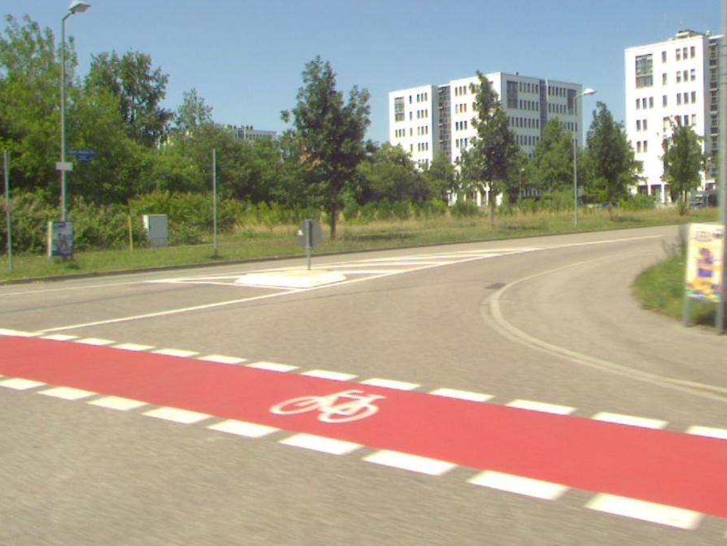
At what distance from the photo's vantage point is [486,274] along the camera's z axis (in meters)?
17.6

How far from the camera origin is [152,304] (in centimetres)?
1325

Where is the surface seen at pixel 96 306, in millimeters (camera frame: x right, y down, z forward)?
(-4194, 483, 13053)

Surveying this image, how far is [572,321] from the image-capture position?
10.4 m

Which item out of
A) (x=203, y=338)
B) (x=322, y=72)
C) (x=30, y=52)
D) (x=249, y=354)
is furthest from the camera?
(x=30, y=52)

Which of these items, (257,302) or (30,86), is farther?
(30,86)

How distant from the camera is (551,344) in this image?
9.12 meters

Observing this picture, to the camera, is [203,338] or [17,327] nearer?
[203,338]

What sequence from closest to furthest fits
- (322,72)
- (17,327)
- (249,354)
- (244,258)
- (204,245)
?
(249,354)
(17,327)
(244,258)
(204,245)
(322,72)

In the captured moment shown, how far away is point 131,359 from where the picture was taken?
8.39m

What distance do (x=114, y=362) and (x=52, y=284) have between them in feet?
35.6

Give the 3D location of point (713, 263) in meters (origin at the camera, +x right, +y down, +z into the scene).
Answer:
(4.16, -0.10, 9.09)

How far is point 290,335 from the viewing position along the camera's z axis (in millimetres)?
9747

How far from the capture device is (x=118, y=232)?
29.7 metres

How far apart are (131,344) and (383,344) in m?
2.83

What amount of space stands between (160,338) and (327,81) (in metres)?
21.1

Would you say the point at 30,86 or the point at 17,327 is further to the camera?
the point at 30,86

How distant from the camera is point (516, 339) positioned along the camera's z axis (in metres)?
9.52

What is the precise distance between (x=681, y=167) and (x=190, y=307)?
44799 mm

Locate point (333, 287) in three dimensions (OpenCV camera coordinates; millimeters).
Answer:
(-526, 257, 15186)

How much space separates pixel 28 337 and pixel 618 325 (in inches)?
287

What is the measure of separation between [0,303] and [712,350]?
437 inches

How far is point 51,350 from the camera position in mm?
9000
